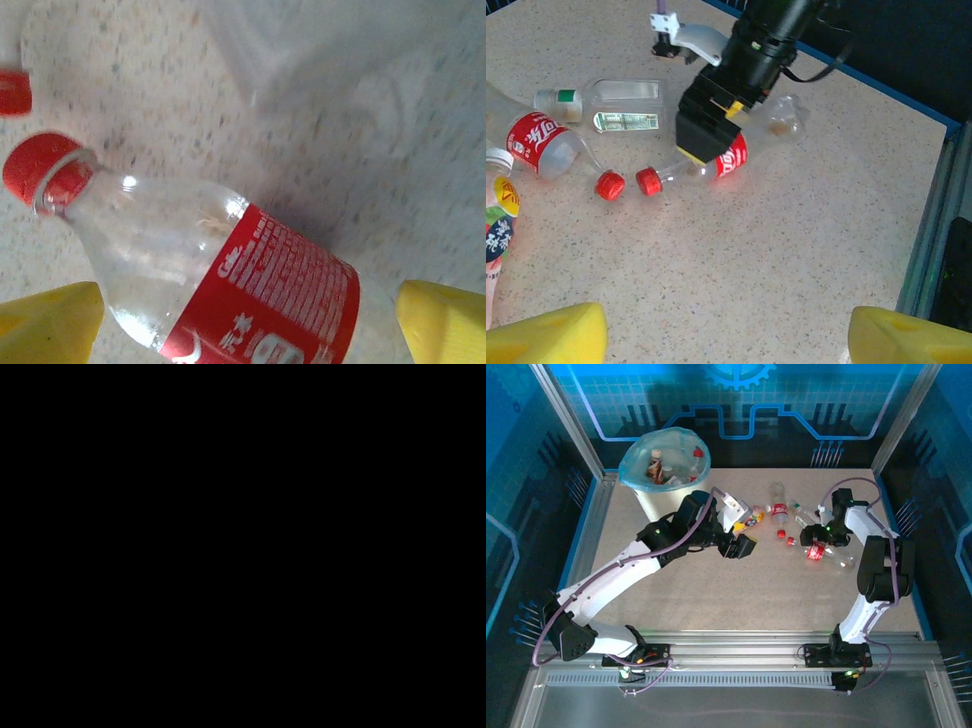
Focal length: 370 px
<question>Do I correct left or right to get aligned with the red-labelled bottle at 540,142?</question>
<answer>Left.</answer>
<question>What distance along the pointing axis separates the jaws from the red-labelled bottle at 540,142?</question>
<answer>29.3cm.</answer>
